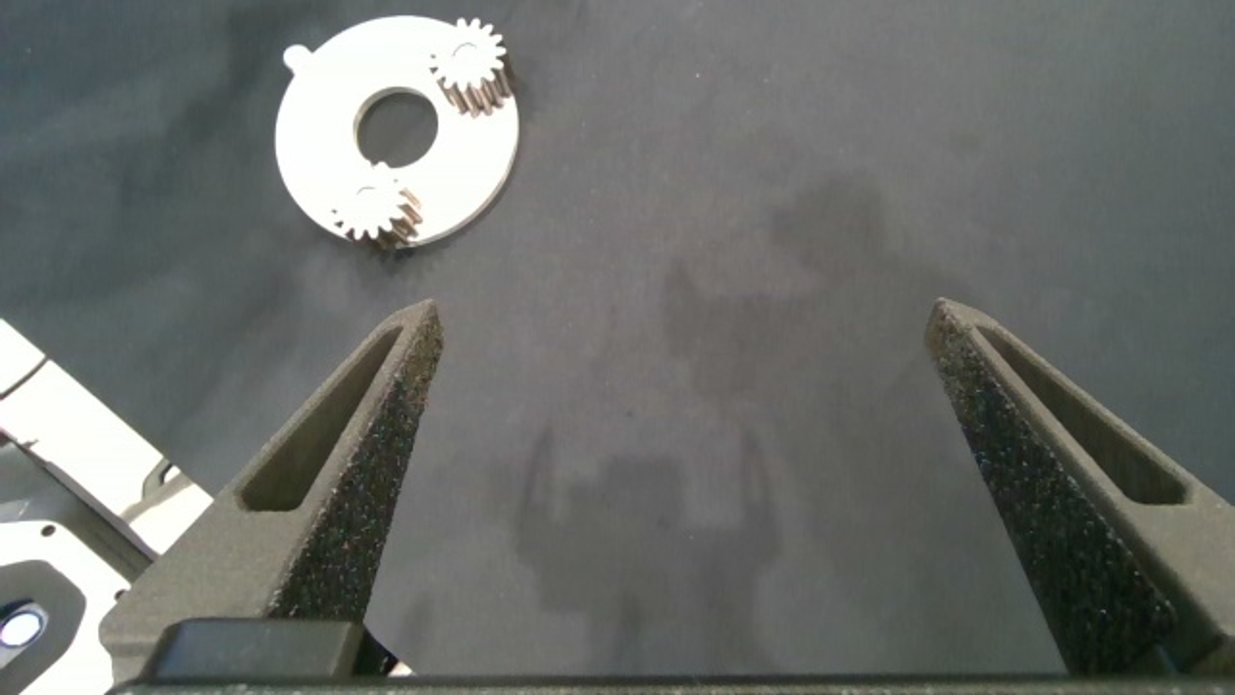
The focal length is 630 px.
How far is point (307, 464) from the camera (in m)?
0.087
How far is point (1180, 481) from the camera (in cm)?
7.8
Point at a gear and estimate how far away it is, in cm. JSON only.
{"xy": [469, 66], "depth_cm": 33.5}
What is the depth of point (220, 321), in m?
0.347
